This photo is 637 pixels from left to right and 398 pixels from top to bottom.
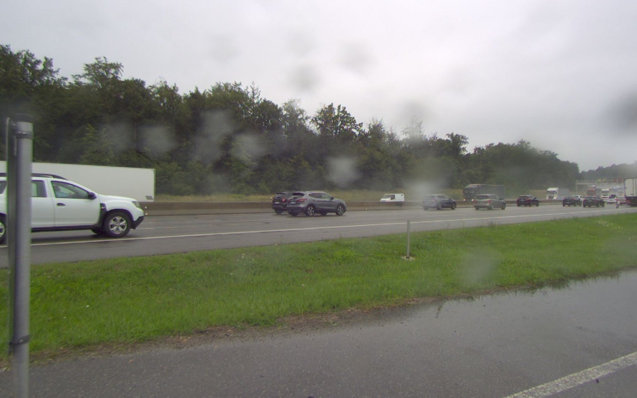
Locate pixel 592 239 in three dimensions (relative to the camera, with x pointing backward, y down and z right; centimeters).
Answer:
(-1397, 128, 912)

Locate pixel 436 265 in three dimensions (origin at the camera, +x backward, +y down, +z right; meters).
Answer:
(-8.46, 1.31, 2.39)

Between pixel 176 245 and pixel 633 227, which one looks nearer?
pixel 176 245

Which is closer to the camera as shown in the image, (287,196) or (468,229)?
(468,229)

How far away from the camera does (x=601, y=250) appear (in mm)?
10516

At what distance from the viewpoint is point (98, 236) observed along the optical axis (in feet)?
33.7

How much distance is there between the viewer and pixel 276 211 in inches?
1131

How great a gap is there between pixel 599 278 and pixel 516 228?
699 centimetres

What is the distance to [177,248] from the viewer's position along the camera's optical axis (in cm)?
792

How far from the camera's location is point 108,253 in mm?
7233

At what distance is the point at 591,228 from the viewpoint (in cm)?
1731

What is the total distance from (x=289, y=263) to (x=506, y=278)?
385cm

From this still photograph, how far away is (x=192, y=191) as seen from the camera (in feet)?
257

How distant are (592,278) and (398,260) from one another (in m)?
3.80

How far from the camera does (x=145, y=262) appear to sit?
6.82 meters

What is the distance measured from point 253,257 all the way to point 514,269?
4.85m

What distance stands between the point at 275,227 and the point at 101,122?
254 feet

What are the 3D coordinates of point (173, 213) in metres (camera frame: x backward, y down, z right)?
(-26.81, 0.95, -9.65)

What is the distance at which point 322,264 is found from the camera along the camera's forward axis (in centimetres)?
817

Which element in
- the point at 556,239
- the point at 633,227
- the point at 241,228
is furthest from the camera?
the point at 633,227

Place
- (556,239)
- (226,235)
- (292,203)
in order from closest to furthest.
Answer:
(226,235), (556,239), (292,203)

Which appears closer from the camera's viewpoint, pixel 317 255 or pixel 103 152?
pixel 317 255

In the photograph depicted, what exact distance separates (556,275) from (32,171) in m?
38.8
